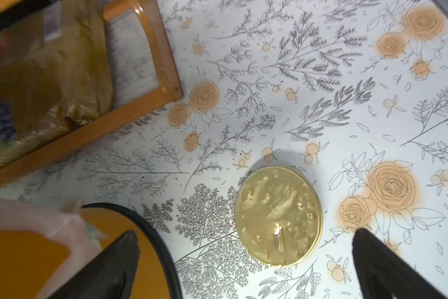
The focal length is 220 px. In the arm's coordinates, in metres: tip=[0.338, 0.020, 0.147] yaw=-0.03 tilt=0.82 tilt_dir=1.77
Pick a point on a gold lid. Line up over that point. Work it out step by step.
Gold lid: pixel (279, 216)
Spot straight below the gripper: (275, 217)
Offset right in the image ≈ 0.004 m
Offset up in the image ≈ 0.001 m
Image right, in the arm's axes = (cos(yaw), sin(yaw)) = (cos(-0.03), sin(-0.03)) = (1.000, -0.030)
Image up, in the arm's axes = (-sin(yaw), cos(yaw)) = (0.030, 1.000)
Move = offset right × image right + offset up × image up = 0.004 × (1.000, -0.030) + 0.001 × (0.030, 1.000) = (0.004, 0.001) m
Goal = tip + move = (0.338, 0.020) + (0.004, 0.001) = (0.342, 0.021) m
Distance to move = √(0.004² + 0.001²) = 0.004 m
Lined up before the move (within 0.02 m)? 0.004 < 0.02, so yes
